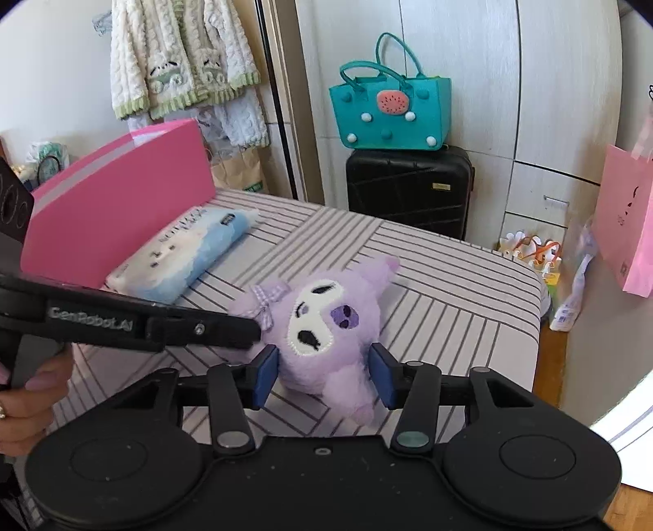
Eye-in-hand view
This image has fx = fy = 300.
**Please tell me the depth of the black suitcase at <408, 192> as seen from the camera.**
78.0 centimeters.

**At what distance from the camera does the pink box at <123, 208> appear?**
26.6 centimeters.

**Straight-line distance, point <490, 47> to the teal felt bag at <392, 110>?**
38.2 centimeters.

